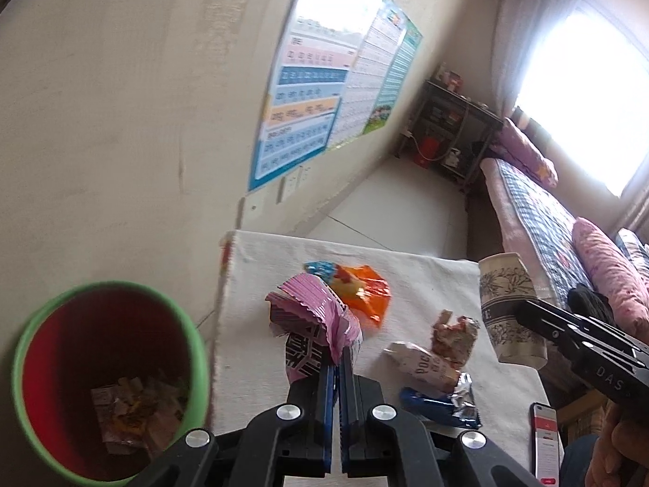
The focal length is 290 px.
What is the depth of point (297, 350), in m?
0.117
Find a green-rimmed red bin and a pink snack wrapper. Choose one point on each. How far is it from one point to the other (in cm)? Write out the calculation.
Green-rimmed red bin: at (102, 333), depth: about 29.4 cm
Pink snack wrapper: at (307, 311), depth: about 11.4 cm
Gap in the image plane: about 31.3 cm
Depth gap = 29.4 - 11.4 = 18.0 cm
Distance = sqrt(gap in the image plane^2 + depth gap^2) = sqrt(31.3^2 + 18.0^2) = 36.1 cm
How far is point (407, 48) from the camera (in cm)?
92.4
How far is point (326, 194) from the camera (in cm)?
116.5
